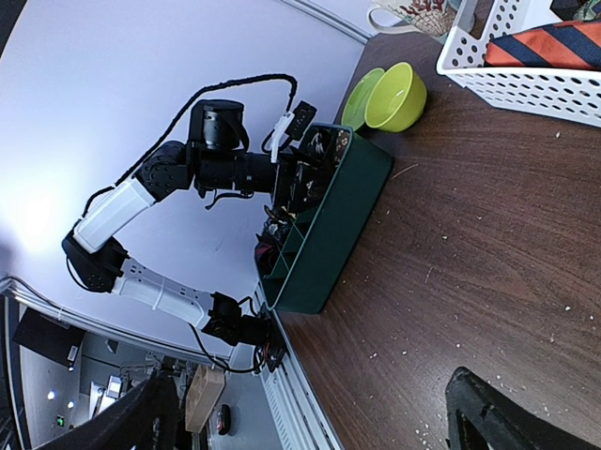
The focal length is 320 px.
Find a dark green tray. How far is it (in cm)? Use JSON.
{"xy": [315, 250], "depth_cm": 44.7}
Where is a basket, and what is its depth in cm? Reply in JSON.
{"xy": [566, 94], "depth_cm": 16.7}
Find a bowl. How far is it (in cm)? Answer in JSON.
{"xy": [353, 114], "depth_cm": 62.5}
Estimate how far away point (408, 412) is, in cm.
27.3
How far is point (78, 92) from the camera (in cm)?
61.2
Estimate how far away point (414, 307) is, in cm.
32.7
